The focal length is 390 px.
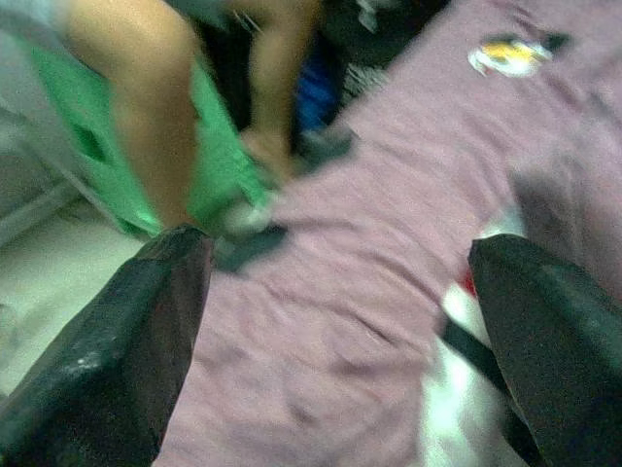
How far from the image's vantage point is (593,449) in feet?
0.20

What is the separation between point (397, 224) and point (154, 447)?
225 millimetres

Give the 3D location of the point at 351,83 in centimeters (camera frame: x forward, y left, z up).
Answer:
(95.2, -9.7, 35.3)

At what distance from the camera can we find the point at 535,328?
0.238 feet

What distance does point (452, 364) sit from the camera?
5.57 inches

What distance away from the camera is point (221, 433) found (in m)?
0.17

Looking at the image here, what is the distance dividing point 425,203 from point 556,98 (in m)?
0.19

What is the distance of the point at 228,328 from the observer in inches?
9.02

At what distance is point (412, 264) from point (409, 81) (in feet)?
1.07

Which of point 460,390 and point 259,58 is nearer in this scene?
point 460,390

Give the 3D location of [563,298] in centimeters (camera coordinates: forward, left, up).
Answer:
(6.7, -4.3, -1.2)

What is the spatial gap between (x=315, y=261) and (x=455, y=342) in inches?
5.10

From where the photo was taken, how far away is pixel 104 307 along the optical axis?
6.2cm

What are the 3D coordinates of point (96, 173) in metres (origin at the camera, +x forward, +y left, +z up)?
(0.919, 0.501, 0.130)

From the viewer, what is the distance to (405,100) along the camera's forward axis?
43.5cm

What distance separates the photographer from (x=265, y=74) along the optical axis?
83.6 centimetres

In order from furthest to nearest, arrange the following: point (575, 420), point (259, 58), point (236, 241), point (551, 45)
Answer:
point (259, 58) → point (551, 45) → point (236, 241) → point (575, 420)

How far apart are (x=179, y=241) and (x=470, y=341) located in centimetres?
10.9

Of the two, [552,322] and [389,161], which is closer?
[552,322]

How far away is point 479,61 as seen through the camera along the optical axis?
48.2cm

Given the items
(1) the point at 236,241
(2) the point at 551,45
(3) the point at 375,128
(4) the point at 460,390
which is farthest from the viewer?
(2) the point at 551,45

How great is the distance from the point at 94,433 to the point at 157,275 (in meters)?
0.03

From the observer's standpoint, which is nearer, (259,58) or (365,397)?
(365,397)
